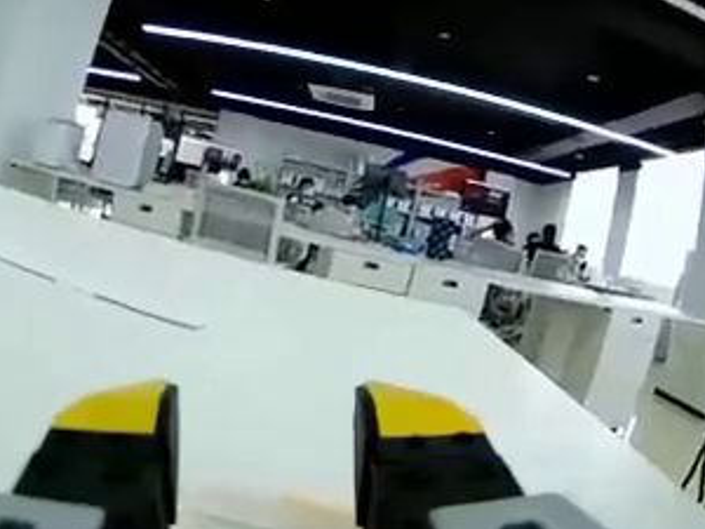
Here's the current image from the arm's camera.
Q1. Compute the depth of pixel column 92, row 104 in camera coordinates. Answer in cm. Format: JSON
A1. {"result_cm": 453.3}

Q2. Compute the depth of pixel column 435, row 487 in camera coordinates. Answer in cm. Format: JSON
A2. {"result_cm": 7.9}

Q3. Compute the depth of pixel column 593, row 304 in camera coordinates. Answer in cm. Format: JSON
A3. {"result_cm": 267.2}

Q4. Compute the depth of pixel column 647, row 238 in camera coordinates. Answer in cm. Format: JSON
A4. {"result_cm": 493.9}

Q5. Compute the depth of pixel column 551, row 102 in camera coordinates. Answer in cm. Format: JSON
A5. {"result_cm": 474.2}

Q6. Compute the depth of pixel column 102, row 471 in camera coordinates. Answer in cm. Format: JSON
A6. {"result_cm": 7.1}

